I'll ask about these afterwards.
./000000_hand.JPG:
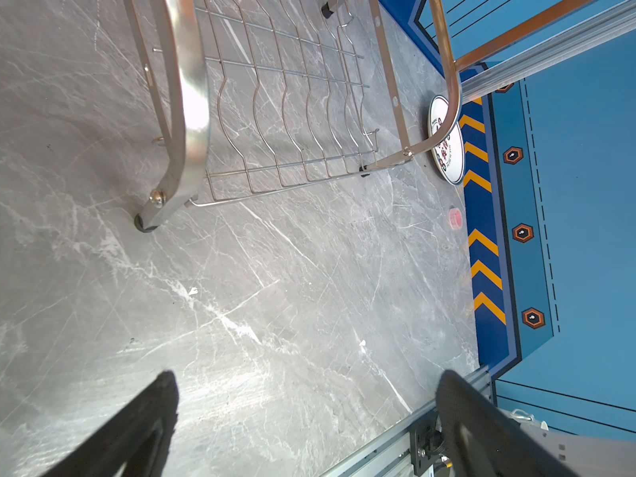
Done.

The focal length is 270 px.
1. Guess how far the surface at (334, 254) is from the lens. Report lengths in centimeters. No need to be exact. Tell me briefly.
Depth: 36 cm.
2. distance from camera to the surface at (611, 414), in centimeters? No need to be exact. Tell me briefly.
Depth: 58 cm.
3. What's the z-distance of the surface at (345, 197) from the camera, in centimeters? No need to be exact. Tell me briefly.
Somewhere near 39 cm.
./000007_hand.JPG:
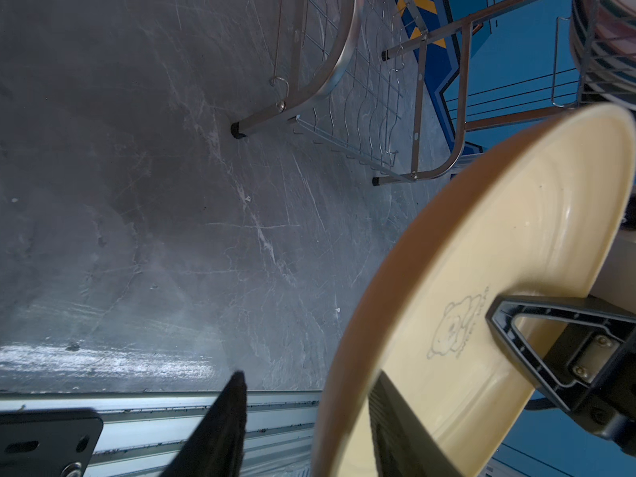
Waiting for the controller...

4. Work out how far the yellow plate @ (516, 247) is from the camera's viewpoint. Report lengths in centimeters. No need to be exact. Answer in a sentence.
I'd estimate 15 cm.
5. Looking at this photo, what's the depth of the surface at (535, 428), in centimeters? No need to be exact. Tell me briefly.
About 66 cm from the camera.
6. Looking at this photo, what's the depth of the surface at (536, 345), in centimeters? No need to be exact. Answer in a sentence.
It's roughly 18 cm from the lens.
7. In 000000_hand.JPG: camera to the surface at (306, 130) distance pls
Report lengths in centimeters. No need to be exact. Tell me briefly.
34 cm.
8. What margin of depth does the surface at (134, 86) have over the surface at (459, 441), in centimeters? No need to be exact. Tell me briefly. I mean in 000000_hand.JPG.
12 cm more distance.
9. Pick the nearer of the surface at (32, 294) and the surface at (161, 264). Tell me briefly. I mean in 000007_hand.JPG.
The surface at (32, 294), it seems.
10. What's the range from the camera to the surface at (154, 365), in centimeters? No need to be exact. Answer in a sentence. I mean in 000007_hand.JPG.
The camera is 24 cm from the surface at (154, 365).
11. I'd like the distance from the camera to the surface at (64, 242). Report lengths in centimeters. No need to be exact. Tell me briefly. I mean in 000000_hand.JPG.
Roughly 18 cm.
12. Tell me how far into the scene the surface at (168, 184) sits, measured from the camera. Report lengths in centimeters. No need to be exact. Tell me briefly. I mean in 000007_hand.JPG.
Somewhere near 24 cm.
